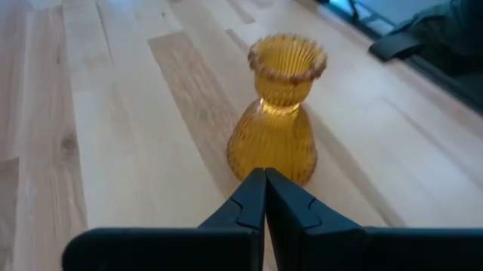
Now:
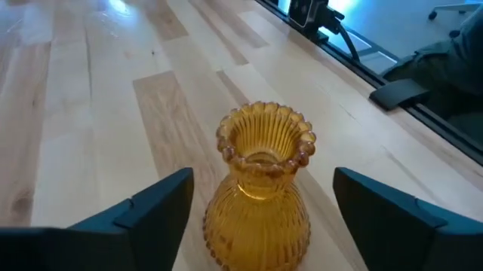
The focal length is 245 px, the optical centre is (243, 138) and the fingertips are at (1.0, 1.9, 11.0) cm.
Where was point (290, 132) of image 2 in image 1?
[306, 55]
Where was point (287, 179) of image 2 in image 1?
[303, 91]
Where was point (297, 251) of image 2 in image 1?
[307, 169]
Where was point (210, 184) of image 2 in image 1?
[229, 124]
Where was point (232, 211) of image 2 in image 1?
[257, 130]
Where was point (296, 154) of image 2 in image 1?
[312, 71]
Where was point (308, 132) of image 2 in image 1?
[320, 53]
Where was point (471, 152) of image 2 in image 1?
[464, 98]
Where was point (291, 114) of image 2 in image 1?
[306, 42]
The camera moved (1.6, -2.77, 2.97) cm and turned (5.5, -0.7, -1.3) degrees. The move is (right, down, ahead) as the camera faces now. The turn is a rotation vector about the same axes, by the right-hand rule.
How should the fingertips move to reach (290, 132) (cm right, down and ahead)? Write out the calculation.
Match in image 1: (306, 55)
Lens distortion: small
Corrected for the turn = (306, 55) rotated by (-5.5, 0.7, 1.3) degrees = (309, 82)
Parallax in y = 82 − 132 = -50 px
Pixels from centre = 82 − 138 = -56 px
Depth = (focal length × move down − pixels from centre × move ahead) ÷ parallax = (245 × (-2.77) − (-56) × 2.97) ÷ (-50) = (-678.65 − (-166.32)) ÷ (-50) = -512.33 ÷ (-50) = 10.2 cm
Right of the camera = (x − centre x) × depth ÷ focal length = (290 − 243) × 10.2 ÷ 245 = 2.0 cm
Down from the camera = (y − centre y) × depth ÷ focal length = (132 − 138) × 10.2 ÷ 245 = -0.2 cm
From the fingertips = (right, down, depth) − fingertips = (2.0, -0.2, 10.2) − (1.0, 1.9, 11.0) = (1.0, -2.1, -0.8) cm
Would the fingertips close on that exact spot? no
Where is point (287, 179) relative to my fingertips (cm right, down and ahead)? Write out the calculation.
Match in image 1: (303, 91)
Lens distortion: small
Corrected for the turn = (303, 91) rotated by (-5.5, 0.7, 1.3) degrees = (306, 116)
Parallax in y = 116 − 179 = -63 px
Pixels from centre = 116 − 138 = -22 px
Depth = (focal length × move down − pixels from centre × move ahead) ÷ parallax = (245 × (-2.77) − (-22) × 2.97) ÷ (-63) = (-678.65 − (-65.34)) ÷ (-63) = -613.31 ÷ (-63) = 9.7 cm
Right of the camera = (x − centre x) × depth ÷ focal length = (287 − 243) × 9.7 ÷ 245 = 1.7 cm
Down from the camera = (y − centre y) × depth ÷ focal length = (179 − 138) × 9.7 ÷ 245 = 1.6 cm
From the fingertips = (right, down, depth) − fingertips = (1.7, 1.6, 9.7) − (1.0, 1.9, 11.0) = (0.7, -0.3, -1.3) cm
Would the fingertips close on that exact spot? yes
